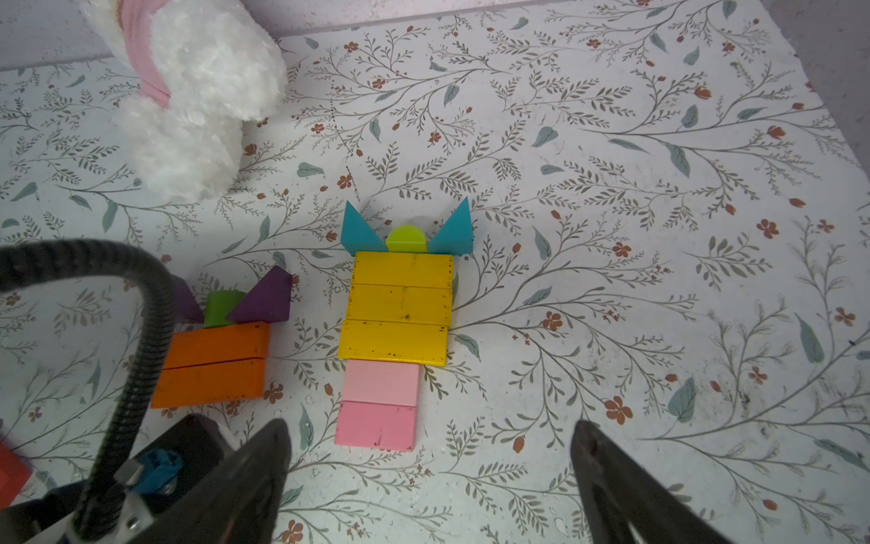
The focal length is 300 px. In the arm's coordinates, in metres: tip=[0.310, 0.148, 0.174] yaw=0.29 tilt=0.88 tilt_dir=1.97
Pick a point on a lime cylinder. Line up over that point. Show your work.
Lime cylinder: at (406, 239)
Where the gripper would land: (457, 420)
Error right in the image ≈ -0.040 m
Error up in the image ≈ 0.135 m
Image right, in the arm's axes = (cos(yaw), sin(yaw)) = (cos(0.29), sin(0.29)) = (0.958, 0.286)
Image up, in the arm's axes = (-sin(yaw), cos(yaw)) = (-0.286, 0.958)
Move = error right × image right + error up × image up = -0.040 × (0.958, 0.286) + 0.135 × (-0.286, 0.958) = (-0.077, 0.118) m
New position = tip + move = (0.310, 0.148) + (-0.077, 0.118) = (0.233, 0.266) m
Length of the move = √((-0.077)² + 0.118²) = 0.141 m
Lined up before the move (within 0.02 m)? 0.141 ≥ 0.02, so no
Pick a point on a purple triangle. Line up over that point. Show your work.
Purple triangle: at (263, 296)
Where the gripper would land: (457, 420)
Error right in the image ≈ -0.163 m
Error up in the image ≈ 0.088 m
Image right, in the arm's axes = (cos(yaw), sin(yaw)) = (cos(0.29), sin(0.29)) = (0.958, 0.286)
Image up, in the arm's axes = (-sin(yaw), cos(yaw)) = (-0.286, 0.958)
Move = error right × image right + error up × image up = -0.163 × (0.958, 0.286) + 0.088 × (-0.286, 0.958) = (-0.181, 0.038) m
New position = tip + move = (0.310, 0.148) + (-0.181, 0.038) = (0.129, 0.186) m
Length of the move = √((-0.181)² + 0.038²) = 0.185 m
Lined up before the move (within 0.02 m)? 0.185 ≥ 0.02, so no
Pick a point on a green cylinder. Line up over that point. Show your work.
Green cylinder: at (223, 306)
Where the gripper would land: (457, 420)
Error right in the image ≈ -0.208 m
Error up in the image ≈ 0.085 m
Image right, in the arm's axes = (cos(yaw), sin(yaw)) = (cos(0.29), sin(0.29)) = (0.958, 0.286)
Image up, in the arm's axes = (-sin(yaw), cos(yaw)) = (-0.286, 0.958)
Move = error right × image right + error up × image up = -0.208 × (0.958, 0.286) + 0.085 × (-0.286, 0.958) = (-0.224, 0.022) m
New position = tip + move = (0.310, 0.148) + (-0.224, 0.022) = (0.086, 0.170) m
Length of the move = √((-0.224)² + 0.022²) = 0.225 m
Lined up before the move (within 0.02 m)? 0.225 ≥ 0.02, so no
